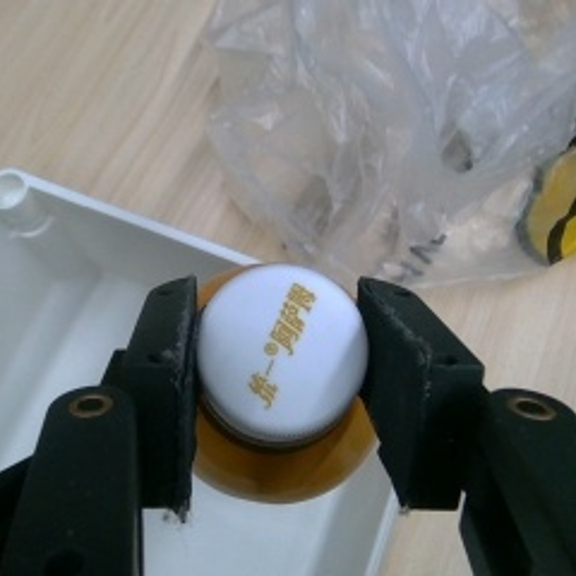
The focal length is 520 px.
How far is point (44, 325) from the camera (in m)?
0.282
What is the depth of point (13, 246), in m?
0.245
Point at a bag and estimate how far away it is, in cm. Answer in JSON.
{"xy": [426, 169], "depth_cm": 22.2}
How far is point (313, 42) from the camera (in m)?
0.231
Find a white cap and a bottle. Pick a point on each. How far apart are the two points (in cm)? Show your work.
White cap: pixel (284, 337), depth ≈ 9.0 cm
Bottle: pixel (284, 426), depth ≈ 8.7 cm
Gap in the image plane ≈ 1.4 cm
Depth gap = 9.0 - 8.7 = 0.3 cm
Total distance = √(gap in the image plane² + depth gap²) = √(1.4² + 0.3²) = 1.4 cm
